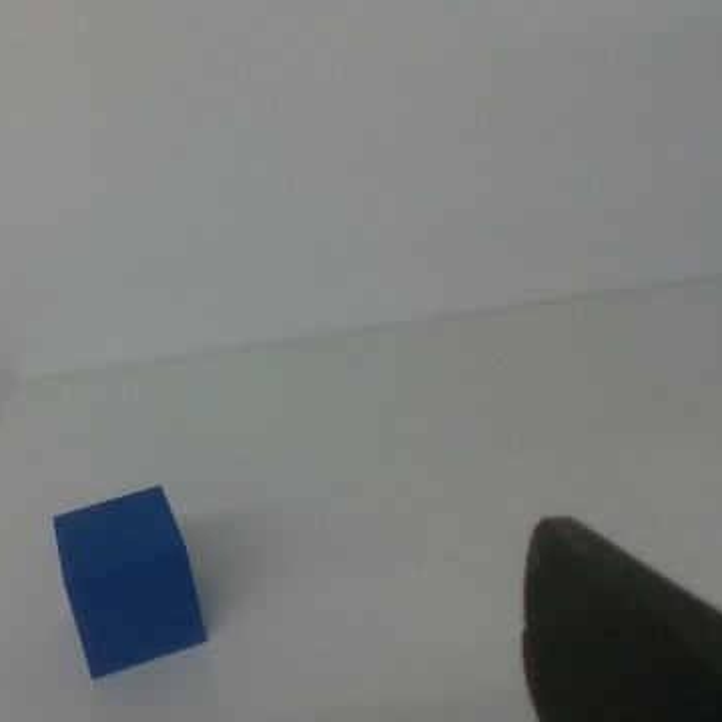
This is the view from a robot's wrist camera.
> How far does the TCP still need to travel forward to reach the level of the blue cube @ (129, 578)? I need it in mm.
202 mm.
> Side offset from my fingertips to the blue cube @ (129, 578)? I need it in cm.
4 cm to the left.
